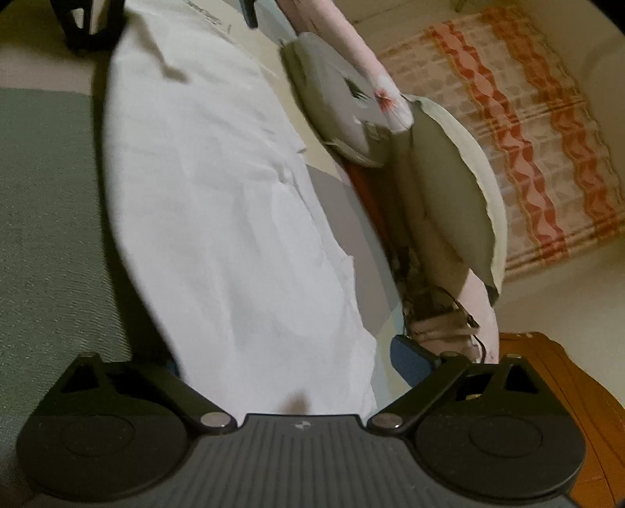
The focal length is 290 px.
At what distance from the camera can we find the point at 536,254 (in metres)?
1.78

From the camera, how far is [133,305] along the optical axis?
0.11 m

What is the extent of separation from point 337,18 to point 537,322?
2095mm

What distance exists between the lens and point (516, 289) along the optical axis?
1960 millimetres

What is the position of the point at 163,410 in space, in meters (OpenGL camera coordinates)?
(-0.032, -0.033, -0.056)

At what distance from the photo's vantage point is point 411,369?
11.0 centimetres

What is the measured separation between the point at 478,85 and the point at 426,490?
2.75 metres

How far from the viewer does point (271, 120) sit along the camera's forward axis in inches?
11.38

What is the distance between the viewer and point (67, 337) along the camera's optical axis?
8.0 centimetres

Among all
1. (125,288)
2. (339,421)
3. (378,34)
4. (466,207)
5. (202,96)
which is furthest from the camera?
(378,34)

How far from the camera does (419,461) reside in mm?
42

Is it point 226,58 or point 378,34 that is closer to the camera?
point 226,58

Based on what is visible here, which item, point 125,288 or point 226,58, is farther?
point 226,58

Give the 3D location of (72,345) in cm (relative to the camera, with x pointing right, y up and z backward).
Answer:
(-8.6, -3.0, -8.1)

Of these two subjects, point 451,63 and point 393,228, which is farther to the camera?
point 451,63

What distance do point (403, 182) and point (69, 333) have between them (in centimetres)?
68.4

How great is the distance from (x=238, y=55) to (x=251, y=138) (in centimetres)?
13.2

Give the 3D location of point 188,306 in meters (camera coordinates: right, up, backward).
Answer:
(-0.053, -0.019, -0.127)

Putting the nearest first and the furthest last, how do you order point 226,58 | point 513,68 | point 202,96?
point 202,96, point 226,58, point 513,68

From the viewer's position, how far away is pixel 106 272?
0.342 ft

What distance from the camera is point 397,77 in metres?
2.04

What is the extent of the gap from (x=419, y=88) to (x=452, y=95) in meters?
0.30

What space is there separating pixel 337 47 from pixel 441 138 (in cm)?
50.1
